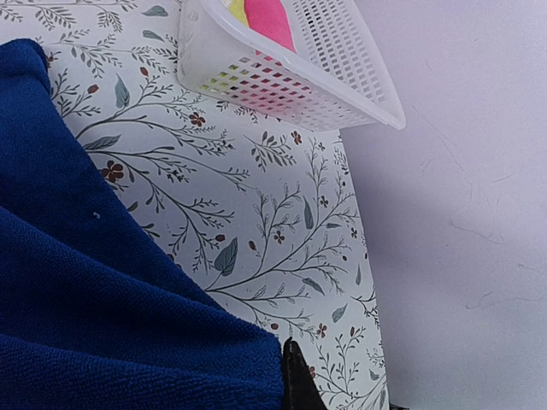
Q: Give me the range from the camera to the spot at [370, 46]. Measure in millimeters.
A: The spot at [370, 46] sits about 329 mm away.
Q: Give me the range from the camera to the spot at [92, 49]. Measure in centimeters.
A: Approximately 18.1 cm.
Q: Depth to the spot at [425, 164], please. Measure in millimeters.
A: The camera is 365 mm from the spot at [425, 164].
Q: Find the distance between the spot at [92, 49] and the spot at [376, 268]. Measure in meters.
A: I get 0.428 m.
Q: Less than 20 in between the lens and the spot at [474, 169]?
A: Yes.
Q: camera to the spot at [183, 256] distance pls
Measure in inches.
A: 7.7 in.
